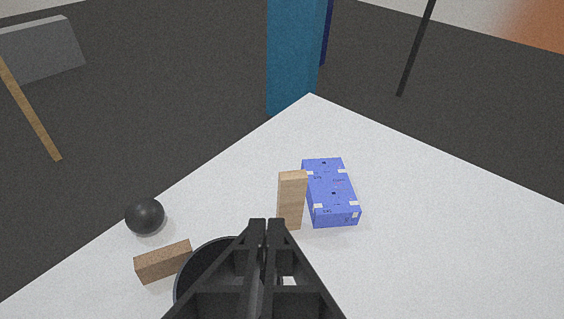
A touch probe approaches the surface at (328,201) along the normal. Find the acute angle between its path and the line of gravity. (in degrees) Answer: 0°
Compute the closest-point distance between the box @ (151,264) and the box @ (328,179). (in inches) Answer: 7.4 in
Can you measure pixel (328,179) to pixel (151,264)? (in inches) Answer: 11.9 in
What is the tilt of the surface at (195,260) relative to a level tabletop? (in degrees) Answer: 74°
